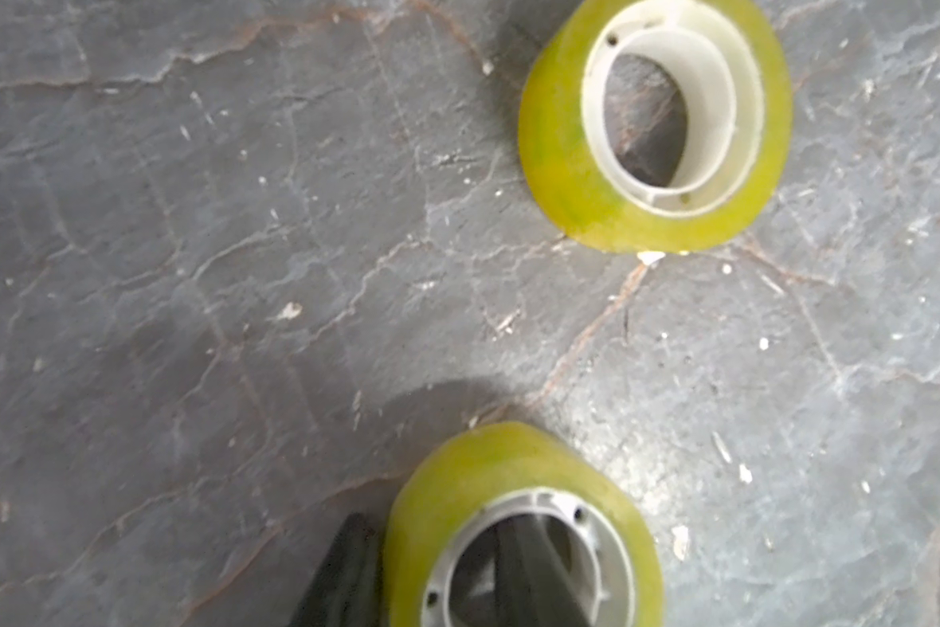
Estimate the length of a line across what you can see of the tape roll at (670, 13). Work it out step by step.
True span ~ 4.8 cm
Edge pixels: (521, 107), (791, 107)
Span in pixels = 791 - 521 = 270 px
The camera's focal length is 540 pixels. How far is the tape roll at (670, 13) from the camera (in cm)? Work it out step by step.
Distance = focal length * true span / span in pixels = 540 * 4.8 / 270 = 9.6 cm
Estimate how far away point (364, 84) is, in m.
0.10
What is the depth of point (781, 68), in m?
0.10
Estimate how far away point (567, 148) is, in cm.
8.9
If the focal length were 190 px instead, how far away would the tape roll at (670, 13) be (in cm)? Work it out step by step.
Distance = focal length * true span / span in pixels = 190 * 4.8 / 270 = 3.4 cm
